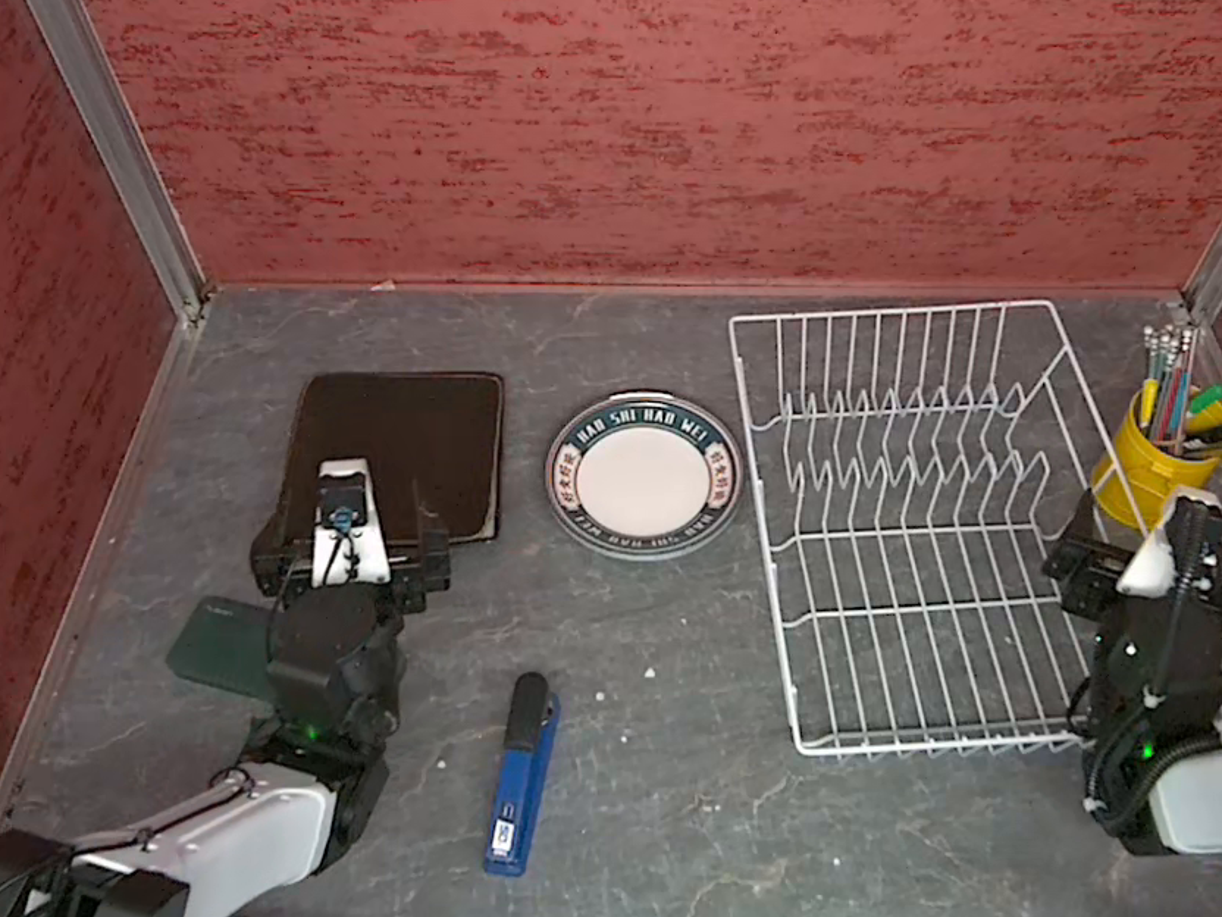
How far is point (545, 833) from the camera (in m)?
0.853
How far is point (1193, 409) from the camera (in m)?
1.008
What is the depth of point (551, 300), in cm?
125.2
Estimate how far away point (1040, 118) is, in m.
1.100
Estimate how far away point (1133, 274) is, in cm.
128.1
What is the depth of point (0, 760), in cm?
93.9
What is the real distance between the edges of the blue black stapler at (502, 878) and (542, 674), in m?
0.154
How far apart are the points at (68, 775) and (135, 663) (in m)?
0.101
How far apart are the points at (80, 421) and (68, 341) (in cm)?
8.2
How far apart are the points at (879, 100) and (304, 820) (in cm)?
83.5
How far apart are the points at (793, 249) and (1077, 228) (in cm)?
32.3
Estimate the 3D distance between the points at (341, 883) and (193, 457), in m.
0.474
